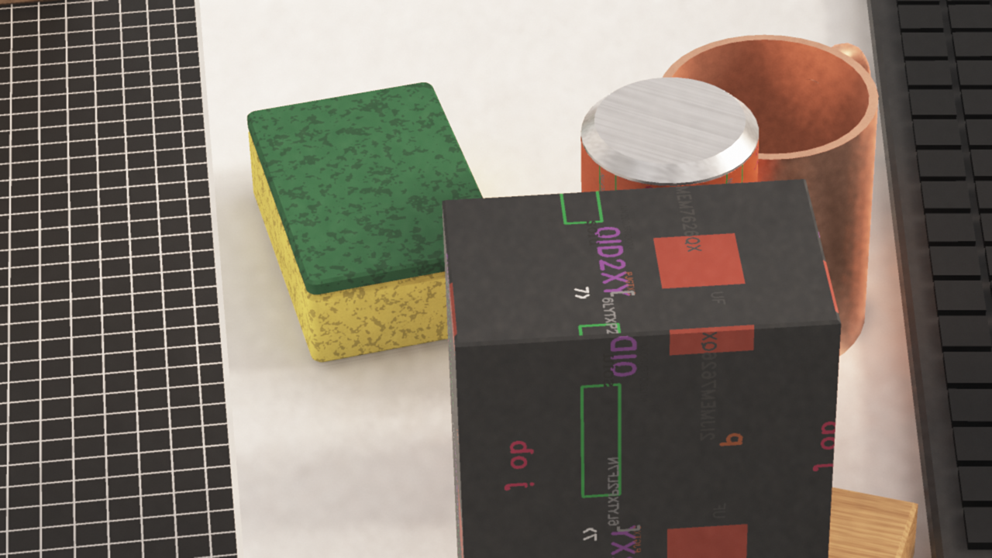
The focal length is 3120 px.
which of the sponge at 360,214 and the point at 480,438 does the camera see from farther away The sponge at 360,214.
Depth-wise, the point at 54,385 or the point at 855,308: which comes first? The point at 855,308.
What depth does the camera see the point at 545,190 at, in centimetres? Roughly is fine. Approximately 113 cm.
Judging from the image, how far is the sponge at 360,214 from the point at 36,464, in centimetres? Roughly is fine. Approximately 104 cm.
